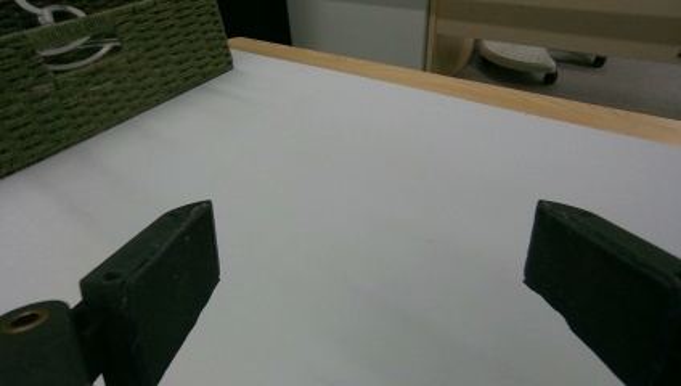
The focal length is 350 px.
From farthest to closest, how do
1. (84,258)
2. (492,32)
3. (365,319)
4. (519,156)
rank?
(492,32) > (519,156) > (84,258) > (365,319)

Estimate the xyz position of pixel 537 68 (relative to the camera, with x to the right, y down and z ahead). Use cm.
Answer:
(93.6, -58.9, 164.6)

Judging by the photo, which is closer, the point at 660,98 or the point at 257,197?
the point at 257,197

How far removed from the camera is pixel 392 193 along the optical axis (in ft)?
1.00

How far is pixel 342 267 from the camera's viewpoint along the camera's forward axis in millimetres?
252

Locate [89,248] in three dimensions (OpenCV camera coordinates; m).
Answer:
(-0.206, 0.046, 0.285)

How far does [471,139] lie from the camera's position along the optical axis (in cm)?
35.8

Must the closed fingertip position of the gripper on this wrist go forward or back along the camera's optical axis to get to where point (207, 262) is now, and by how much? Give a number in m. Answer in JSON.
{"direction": "back", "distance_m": 0.027}

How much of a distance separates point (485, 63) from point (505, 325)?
1998 mm

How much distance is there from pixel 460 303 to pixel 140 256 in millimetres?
204

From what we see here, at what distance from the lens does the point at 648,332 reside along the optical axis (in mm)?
65

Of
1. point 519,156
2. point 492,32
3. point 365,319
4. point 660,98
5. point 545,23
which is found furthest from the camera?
point 660,98

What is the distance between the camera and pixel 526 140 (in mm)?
350

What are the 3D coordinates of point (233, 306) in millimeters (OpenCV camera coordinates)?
(-72, 77, 235)

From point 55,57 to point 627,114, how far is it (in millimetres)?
668

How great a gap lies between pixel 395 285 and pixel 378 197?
89 millimetres

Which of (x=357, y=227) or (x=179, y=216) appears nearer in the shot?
(x=179, y=216)

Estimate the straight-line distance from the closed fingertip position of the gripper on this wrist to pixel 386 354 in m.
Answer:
0.13

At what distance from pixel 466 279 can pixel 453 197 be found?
82 mm

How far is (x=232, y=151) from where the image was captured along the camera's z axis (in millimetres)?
374

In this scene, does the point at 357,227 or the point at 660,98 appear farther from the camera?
the point at 660,98

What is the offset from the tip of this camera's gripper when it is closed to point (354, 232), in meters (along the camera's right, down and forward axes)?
(0.002, 0.025, 0.164)

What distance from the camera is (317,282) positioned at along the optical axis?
0.24 metres

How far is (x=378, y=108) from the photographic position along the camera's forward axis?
0.42 meters

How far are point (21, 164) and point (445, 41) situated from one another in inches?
61.87

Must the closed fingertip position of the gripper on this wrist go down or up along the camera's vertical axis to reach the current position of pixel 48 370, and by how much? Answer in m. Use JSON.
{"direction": "down", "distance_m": 0.018}

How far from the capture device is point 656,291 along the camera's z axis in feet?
0.21
